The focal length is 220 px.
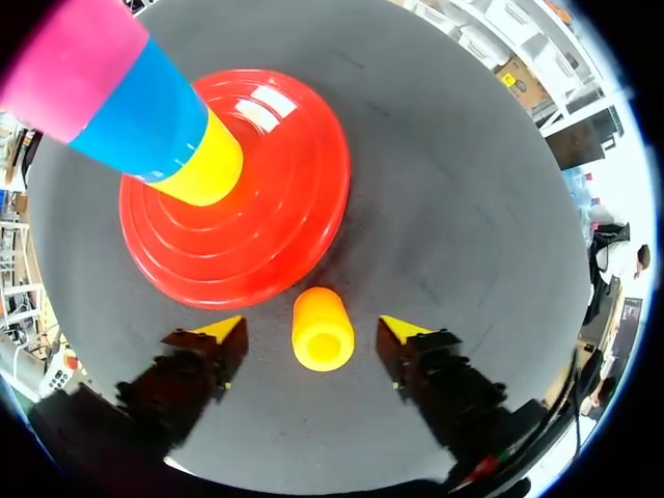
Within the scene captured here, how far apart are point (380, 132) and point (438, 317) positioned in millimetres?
143

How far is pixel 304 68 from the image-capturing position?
0.460 feet

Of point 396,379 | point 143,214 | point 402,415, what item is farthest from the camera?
point 402,415

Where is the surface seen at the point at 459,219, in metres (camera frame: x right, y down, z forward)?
(0.105, -0.017, 0.141)

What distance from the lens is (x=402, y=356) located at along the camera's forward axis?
0.257ft

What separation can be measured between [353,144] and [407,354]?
0.427 ft

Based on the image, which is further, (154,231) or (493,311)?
(493,311)

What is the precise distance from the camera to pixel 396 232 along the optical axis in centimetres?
13.9

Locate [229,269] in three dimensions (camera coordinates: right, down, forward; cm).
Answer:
(-4.9, 1.5, 11.3)

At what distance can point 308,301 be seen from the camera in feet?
0.376

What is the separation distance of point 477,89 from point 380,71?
11.9 centimetres

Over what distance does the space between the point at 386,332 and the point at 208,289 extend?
0.099 meters

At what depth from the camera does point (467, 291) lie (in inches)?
5.51

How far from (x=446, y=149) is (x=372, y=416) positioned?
0.736 ft

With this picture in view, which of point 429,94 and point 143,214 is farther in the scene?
point 429,94

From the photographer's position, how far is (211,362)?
6.2 centimetres

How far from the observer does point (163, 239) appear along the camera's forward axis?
0.111m

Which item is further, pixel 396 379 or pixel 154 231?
pixel 154 231

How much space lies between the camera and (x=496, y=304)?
14.0 cm

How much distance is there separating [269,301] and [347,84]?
173 mm

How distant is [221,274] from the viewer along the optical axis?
0.112 meters

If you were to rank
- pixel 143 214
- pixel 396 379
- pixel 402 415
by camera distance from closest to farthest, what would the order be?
pixel 396 379, pixel 143 214, pixel 402 415

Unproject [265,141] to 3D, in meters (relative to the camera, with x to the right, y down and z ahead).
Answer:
(-0.031, -0.058, 0.115)
